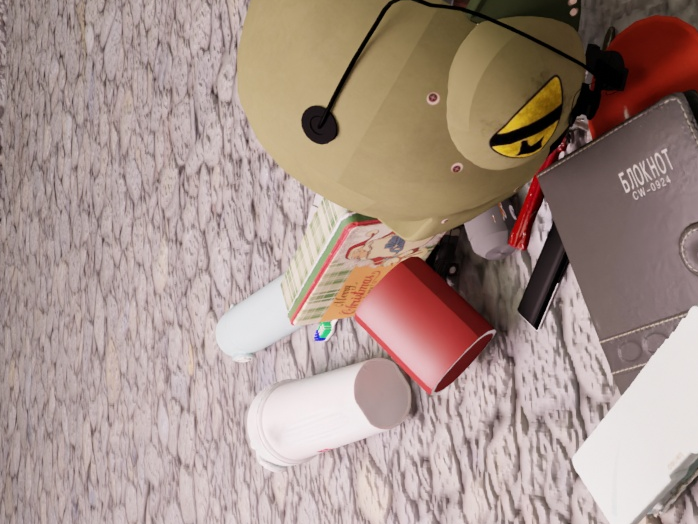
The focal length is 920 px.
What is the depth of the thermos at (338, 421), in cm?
97.8
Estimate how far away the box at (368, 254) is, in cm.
84.4
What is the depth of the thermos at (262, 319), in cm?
111.3
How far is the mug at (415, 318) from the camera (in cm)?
83.1
